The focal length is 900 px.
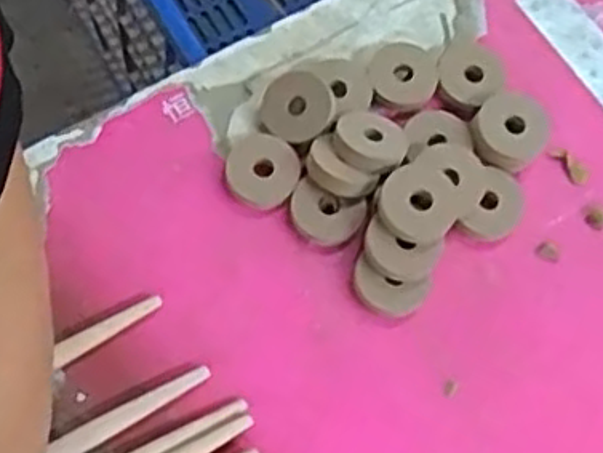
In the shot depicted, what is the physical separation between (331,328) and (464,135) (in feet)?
0.377

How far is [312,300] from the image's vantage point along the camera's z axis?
419 millimetres

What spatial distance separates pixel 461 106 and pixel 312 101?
0.076 meters

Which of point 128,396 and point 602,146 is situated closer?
point 128,396

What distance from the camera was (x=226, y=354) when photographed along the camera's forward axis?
15.99 inches

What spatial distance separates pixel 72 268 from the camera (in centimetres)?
41.4

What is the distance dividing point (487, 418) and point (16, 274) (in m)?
0.213

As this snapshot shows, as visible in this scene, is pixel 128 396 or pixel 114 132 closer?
pixel 128 396

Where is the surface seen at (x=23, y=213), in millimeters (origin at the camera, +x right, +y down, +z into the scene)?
(-107, -5, 339)

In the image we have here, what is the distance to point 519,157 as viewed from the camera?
437mm

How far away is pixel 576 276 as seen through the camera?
0.435m

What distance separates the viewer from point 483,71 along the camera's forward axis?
45.4cm

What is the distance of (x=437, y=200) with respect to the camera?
0.412 m

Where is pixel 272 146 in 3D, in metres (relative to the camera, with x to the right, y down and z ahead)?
(-0.014, -0.039, 0.434)

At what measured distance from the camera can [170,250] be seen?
42.1cm

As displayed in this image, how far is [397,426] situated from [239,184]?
0.428ft

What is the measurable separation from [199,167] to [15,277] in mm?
125

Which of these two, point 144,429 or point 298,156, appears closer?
point 144,429

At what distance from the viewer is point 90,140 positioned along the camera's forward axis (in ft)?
1.426

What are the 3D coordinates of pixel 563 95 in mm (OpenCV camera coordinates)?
(133, -67, 464)

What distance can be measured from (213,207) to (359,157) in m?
0.074
